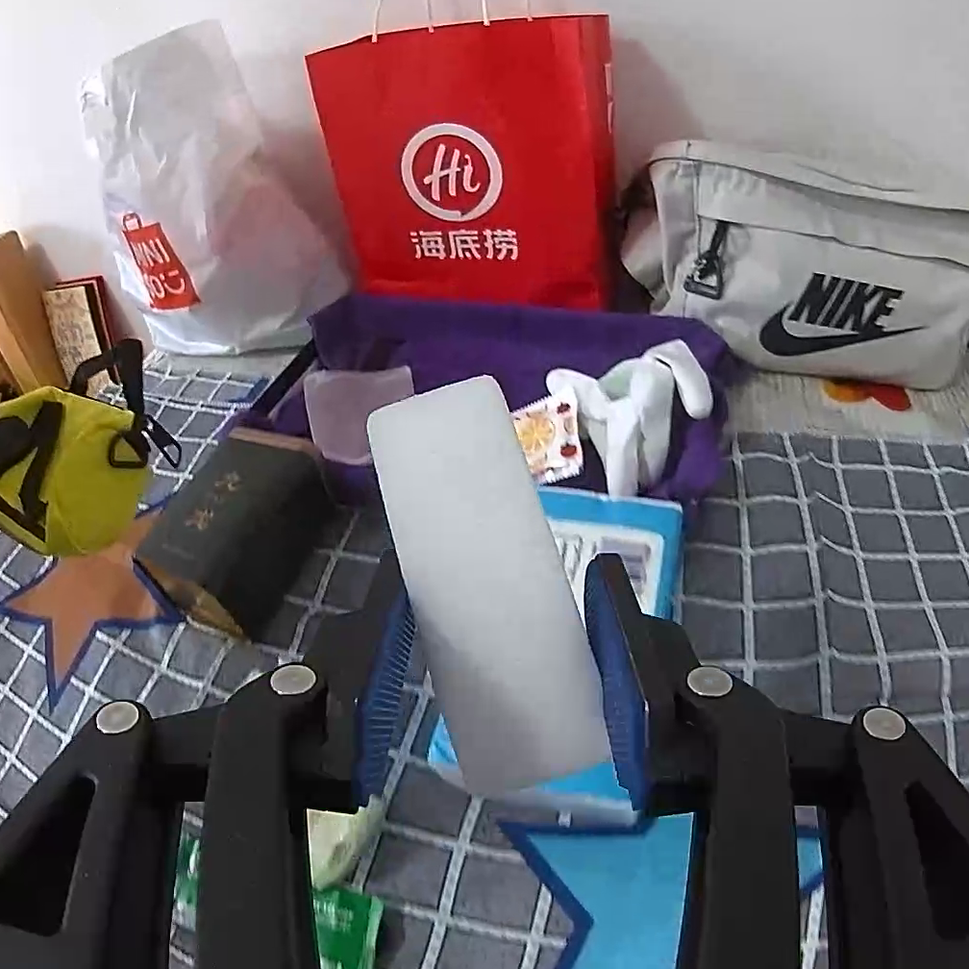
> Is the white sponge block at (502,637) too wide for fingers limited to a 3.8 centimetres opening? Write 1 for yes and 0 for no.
0
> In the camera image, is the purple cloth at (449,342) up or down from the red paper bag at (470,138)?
down
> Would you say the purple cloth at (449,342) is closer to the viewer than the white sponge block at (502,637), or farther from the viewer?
farther
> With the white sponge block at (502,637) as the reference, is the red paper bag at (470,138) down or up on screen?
up
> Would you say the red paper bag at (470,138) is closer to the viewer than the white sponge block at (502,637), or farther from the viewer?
farther
